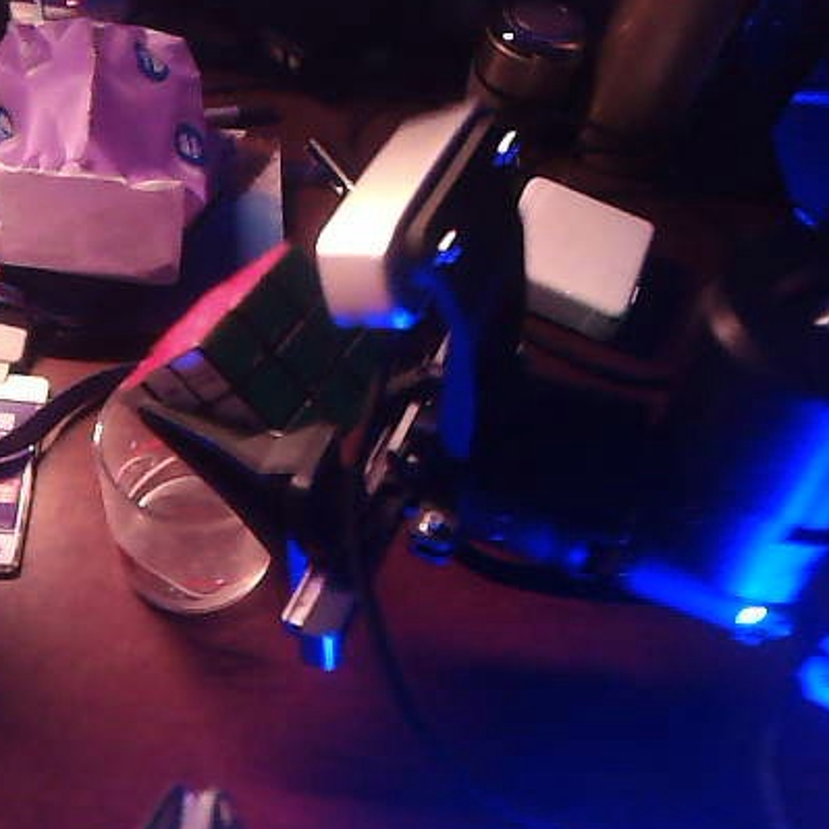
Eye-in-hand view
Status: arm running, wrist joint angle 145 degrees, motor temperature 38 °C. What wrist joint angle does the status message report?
145 degrees
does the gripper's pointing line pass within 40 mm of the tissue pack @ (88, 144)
no
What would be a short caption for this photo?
Puzzle cube on a clear glass
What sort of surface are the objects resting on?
A reddish-brown tabletop
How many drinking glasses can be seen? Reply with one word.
One
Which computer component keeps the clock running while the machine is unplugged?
The CMOS battery
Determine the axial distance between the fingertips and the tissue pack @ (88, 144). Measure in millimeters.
385 mm
